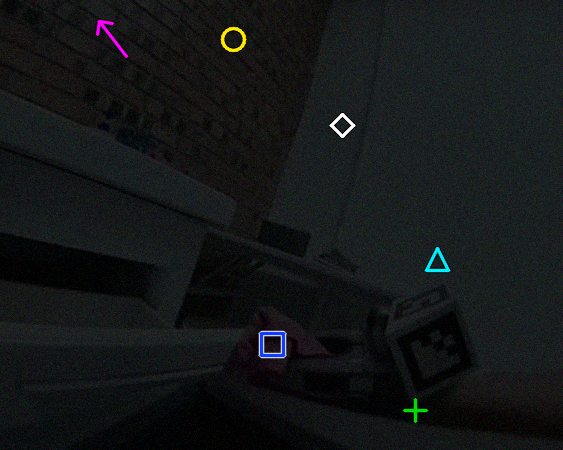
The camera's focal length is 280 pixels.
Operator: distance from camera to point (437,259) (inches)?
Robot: Seen from the camera, point (437,259) lies at a depth of 42.0 in.
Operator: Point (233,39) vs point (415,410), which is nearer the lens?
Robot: Measured from the camera, the closer of point (233,39) and point (415,410) is point (415,410).
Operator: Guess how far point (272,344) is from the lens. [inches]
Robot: The camera sees point (272,344) at a depth of 10.1 in.
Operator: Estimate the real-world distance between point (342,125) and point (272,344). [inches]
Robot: The real-world distance between point (342,125) and point (272,344) is approximately 51.1 in.
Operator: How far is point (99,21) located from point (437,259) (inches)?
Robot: Measured in 3D, the distance from point (99,21) to point (437,259) is 53.7 in.
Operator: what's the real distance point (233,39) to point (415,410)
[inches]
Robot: distance from point (233,39) to point (415,410) is roughly 47.7 in
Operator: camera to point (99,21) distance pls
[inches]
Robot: Measured from the camera, point (99,21) is 22.7 in away.
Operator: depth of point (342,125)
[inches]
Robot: Seen from the camera, point (342,125) lies at a depth of 54.0 in.
